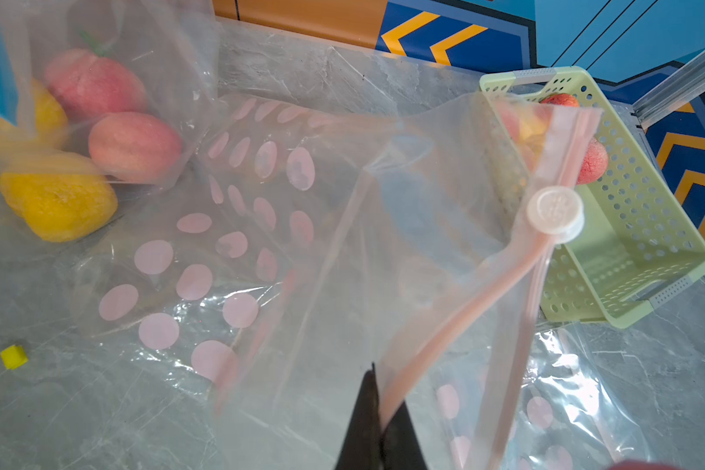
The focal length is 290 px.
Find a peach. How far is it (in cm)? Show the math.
Position in the image: (135, 145)
Edge pixels: (119, 178), (149, 115)
Span in pixels = √((149 − 119)² + (178 − 115)²) = 70 px
Actual span ≈ 5.8 cm
Distance from the camera = focal length × actual span / span in pixels = 290 × 5.8 / 70 = 24.0 cm
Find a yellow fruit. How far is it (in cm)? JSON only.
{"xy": [65, 206], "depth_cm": 22.4}
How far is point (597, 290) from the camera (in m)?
0.39
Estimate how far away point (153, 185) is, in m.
0.29
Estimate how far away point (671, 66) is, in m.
0.55
